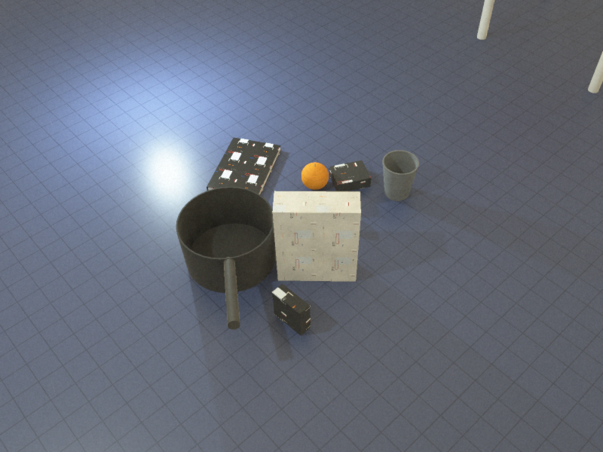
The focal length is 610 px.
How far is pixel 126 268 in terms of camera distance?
1.315 metres

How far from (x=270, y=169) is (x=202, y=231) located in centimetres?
25.4

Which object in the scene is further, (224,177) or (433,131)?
(433,131)

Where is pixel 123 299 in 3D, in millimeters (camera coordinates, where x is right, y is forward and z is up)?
(-367, 1261, -151)

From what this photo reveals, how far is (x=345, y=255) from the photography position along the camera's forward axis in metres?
1.214

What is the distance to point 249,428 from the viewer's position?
1071mm

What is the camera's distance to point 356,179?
1.442 m

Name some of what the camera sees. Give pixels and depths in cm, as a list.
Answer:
- book (245,165): 150.3 cm
- cup (399,181): 137.5 cm
- box (350,176): 144.9 cm

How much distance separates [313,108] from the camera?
1676 millimetres

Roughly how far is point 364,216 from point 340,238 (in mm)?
240

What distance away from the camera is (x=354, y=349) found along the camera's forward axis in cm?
117.1

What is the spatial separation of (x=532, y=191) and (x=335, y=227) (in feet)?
1.868

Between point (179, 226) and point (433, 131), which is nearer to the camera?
point (179, 226)

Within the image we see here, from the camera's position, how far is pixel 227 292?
3.635 ft

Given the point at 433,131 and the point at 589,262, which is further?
the point at 433,131

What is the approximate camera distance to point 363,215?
1.404 metres

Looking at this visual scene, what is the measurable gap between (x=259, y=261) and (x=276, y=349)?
17.9 centimetres

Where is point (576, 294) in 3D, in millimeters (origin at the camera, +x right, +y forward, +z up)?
(561, 1247, -139)
